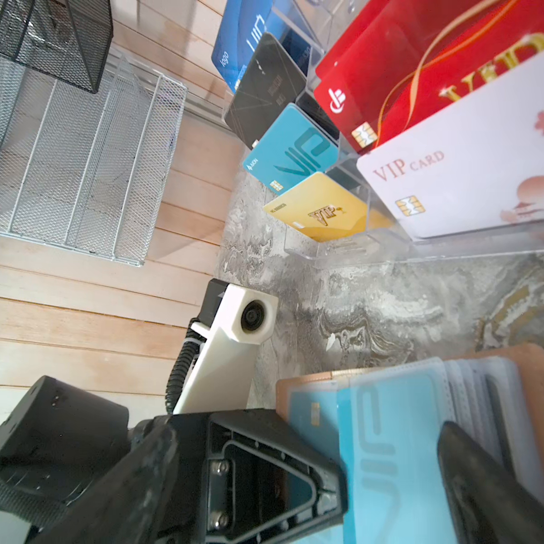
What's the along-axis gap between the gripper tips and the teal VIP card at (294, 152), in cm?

The teal VIP card at (294, 152): 12 cm.

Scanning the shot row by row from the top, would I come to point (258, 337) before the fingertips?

Yes.

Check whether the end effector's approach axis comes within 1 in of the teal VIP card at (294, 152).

no

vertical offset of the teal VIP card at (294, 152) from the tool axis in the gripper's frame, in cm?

Go 6 cm up.

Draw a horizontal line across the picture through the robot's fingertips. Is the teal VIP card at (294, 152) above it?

Yes.

